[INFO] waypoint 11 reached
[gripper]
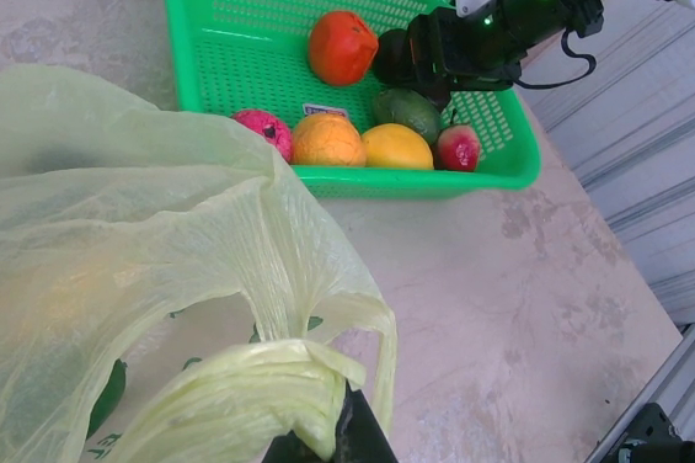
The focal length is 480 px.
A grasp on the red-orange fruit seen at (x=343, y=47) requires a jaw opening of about 7.3 centimeters.
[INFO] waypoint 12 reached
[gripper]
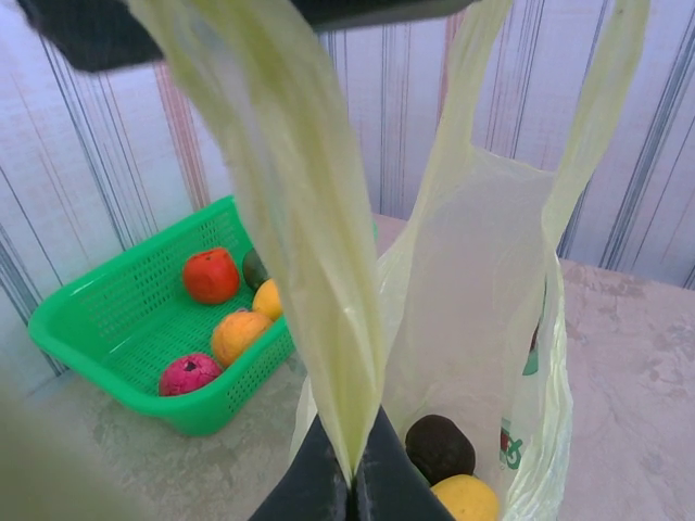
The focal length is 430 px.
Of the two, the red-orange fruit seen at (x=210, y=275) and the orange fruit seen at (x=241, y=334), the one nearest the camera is the orange fruit.
